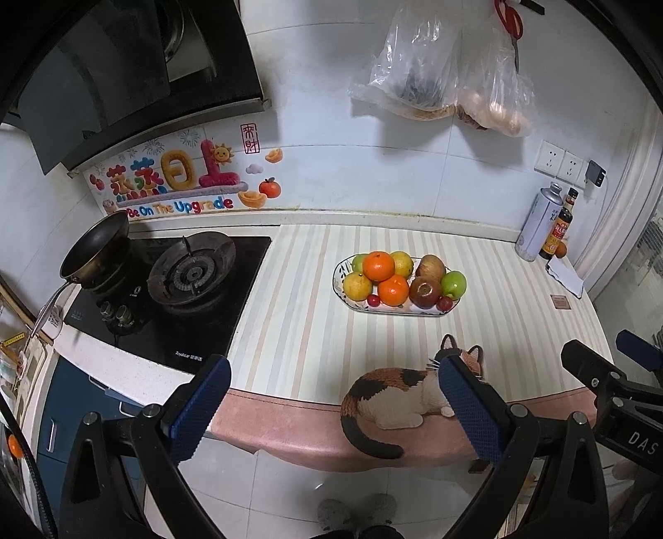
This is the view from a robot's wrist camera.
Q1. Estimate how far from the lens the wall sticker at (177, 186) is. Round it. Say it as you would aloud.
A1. sixty-four centimetres

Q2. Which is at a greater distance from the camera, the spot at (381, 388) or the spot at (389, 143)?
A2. the spot at (389, 143)

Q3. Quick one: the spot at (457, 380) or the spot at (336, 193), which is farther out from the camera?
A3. the spot at (336, 193)

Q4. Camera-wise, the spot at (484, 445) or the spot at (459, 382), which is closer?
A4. the spot at (484, 445)

